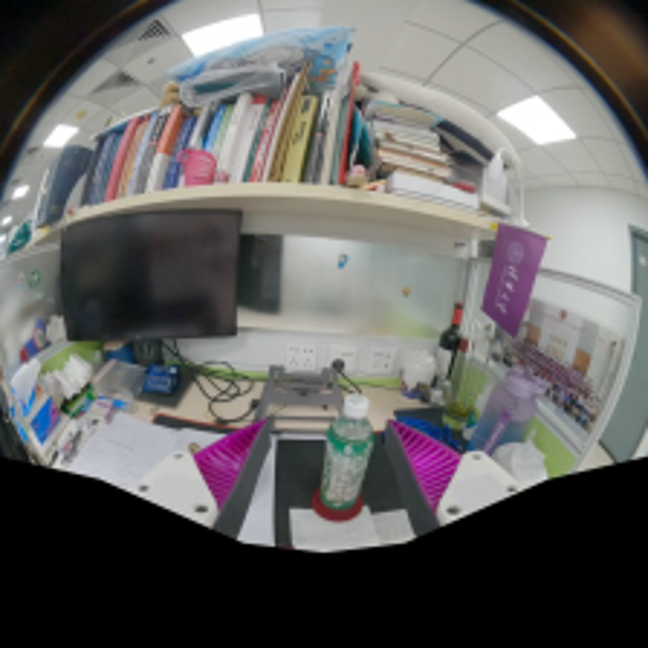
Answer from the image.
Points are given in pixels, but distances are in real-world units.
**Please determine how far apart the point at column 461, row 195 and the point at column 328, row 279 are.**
0.406 meters

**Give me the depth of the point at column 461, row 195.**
0.376 meters

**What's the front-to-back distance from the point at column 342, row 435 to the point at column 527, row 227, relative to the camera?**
0.047 meters

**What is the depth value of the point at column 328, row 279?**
0.677 meters

